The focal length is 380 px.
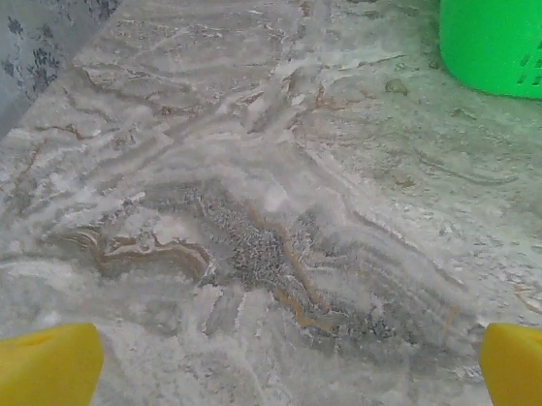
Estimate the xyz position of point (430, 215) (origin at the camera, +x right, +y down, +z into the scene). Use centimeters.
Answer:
(7.6, 0.6, 17.7)

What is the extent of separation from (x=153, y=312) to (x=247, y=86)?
0.494 ft

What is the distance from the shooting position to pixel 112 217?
19.7 cm

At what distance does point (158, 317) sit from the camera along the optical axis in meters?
0.163

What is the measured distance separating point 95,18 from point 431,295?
40.0cm

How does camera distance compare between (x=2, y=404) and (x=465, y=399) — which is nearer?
(x=2, y=404)

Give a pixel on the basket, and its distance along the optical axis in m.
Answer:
(512,28), 0.183 m

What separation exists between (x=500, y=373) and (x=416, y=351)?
6.2cm

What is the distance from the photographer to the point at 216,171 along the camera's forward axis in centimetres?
20.7

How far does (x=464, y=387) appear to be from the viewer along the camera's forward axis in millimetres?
135

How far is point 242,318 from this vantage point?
159mm

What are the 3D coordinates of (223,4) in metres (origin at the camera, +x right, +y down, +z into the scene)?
(-0.039, -0.163, 0.311)

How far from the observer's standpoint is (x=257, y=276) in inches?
6.66

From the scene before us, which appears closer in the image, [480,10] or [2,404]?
[2,404]

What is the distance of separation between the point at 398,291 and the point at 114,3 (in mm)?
409

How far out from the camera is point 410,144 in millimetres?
204

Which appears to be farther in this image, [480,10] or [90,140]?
[90,140]

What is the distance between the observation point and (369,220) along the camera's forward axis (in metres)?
0.179
